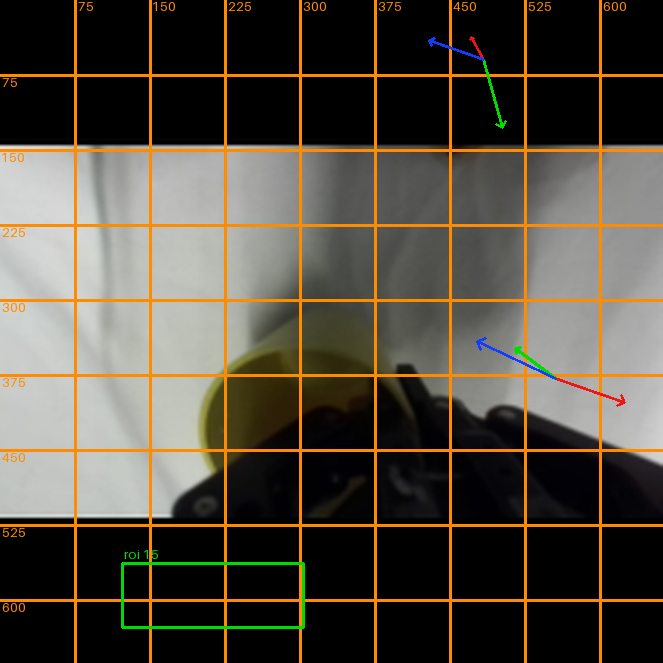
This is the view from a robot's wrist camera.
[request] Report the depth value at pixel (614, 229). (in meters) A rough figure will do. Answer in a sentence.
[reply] The camera is separated from pixel (614, 229) by 0.19 m.
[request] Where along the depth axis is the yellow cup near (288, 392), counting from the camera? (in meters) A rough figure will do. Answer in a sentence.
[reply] Seen from the camera, the yellow cup near (288, 392) lies at a depth of 0.19 m.
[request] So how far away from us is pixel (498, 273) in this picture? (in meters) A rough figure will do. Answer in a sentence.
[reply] Measured from the camera, pixel (498, 273) is 0.19 m away.
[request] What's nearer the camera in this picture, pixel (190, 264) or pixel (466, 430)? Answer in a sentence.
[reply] Pixel (190, 264) and pixel (466, 430) differ in depth, and the closer of them is pixel (466, 430).
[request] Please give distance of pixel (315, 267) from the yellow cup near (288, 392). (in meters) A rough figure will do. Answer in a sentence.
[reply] Taking depth into account, pixel (315, 267) and the yellow cup near (288, 392) are 0.07 m apart.
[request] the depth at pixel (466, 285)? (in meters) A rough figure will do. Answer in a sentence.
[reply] Pixel (466, 285) sits 0.19 m from the camera.
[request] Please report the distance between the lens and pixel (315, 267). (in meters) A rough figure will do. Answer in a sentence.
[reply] Looking through the camera, pixel (315, 267) is about 0.19 m away.
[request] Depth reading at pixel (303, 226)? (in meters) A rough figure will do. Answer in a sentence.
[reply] Pixel (303, 226) lies at roughly 0.19 m from the camera.
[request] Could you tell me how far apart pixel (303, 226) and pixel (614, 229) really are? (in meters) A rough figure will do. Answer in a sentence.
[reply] Pixel (303, 226) and pixel (614, 229) are 0.16 m apart.
